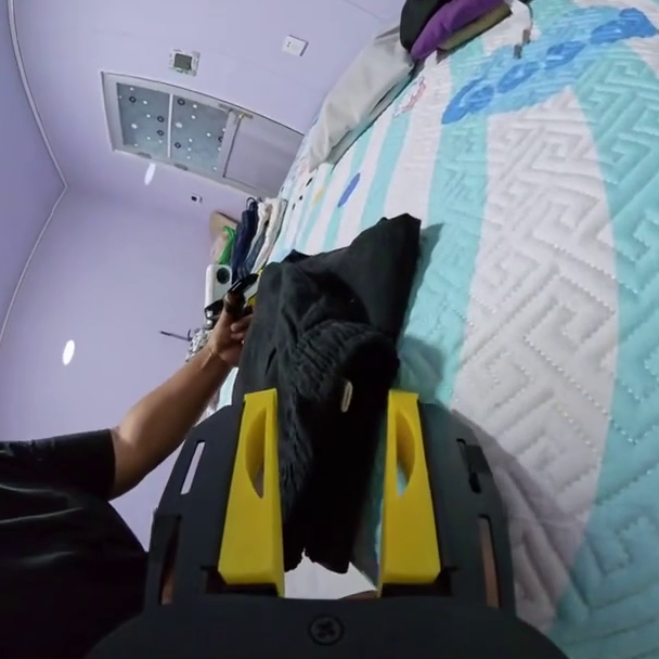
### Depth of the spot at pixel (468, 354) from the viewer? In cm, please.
I'd say 15.4 cm.

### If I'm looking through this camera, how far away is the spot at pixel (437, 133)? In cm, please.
Close to 30.2 cm.

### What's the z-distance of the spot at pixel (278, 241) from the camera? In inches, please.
Around 42.9 in.

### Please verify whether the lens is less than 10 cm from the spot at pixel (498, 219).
no

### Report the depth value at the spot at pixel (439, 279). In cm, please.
Close to 20.2 cm.

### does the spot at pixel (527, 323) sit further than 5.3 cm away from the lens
yes

